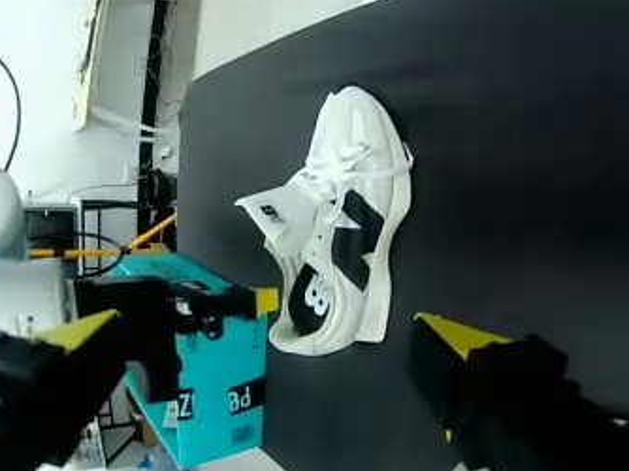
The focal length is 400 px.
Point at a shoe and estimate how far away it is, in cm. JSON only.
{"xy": [332, 225], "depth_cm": 37.0}
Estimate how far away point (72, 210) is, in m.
2.729
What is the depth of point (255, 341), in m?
0.579
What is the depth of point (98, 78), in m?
3.173
